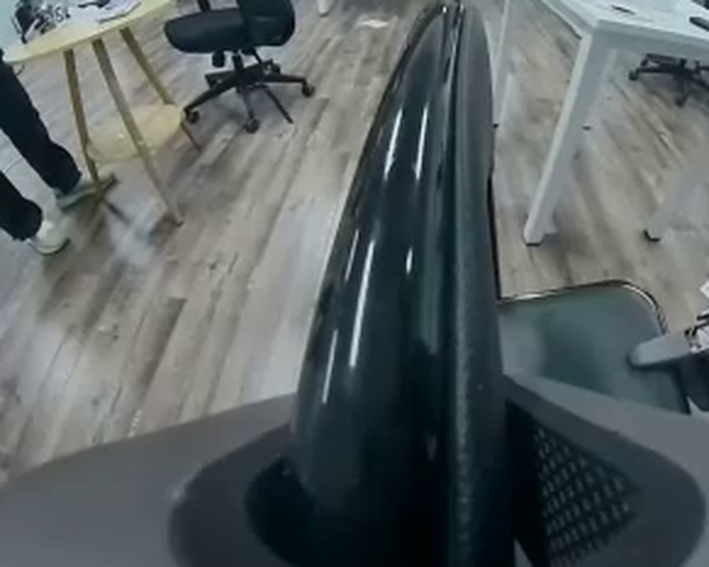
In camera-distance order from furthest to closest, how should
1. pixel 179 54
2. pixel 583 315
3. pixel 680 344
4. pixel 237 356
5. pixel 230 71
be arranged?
pixel 179 54
pixel 230 71
pixel 237 356
pixel 583 315
pixel 680 344

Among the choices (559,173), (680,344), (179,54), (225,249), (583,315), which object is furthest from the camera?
(179,54)

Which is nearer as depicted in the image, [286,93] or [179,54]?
[286,93]

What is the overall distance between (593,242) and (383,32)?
2.205m

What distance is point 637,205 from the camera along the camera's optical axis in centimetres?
114.8

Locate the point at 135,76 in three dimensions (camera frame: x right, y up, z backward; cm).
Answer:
(-160.2, 134.5, -220.3)

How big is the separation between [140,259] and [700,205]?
2201 millimetres

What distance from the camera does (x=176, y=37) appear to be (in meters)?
1.361

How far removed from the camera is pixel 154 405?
96.8 cm

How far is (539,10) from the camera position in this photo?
263.4cm

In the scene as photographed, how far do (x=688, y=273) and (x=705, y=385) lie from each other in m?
0.983

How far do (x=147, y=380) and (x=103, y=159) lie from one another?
31.09 inches

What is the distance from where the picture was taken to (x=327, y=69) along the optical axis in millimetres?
1981

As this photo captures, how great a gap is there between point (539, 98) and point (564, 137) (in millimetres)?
1199

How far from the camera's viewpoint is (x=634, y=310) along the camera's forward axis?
42.5 centimetres

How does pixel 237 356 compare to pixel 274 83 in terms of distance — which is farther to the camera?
pixel 274 83

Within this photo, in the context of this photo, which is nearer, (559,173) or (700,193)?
(559,173)

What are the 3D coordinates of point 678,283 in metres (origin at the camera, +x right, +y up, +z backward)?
(1.060, -0.052, -0.945)

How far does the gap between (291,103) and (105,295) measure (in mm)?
1239

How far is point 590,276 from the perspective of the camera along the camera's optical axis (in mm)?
1021

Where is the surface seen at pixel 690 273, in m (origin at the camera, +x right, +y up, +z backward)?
(1.135, -0.024, -0.950)

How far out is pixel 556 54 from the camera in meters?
2.000

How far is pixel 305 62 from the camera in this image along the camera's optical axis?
206.3 cm
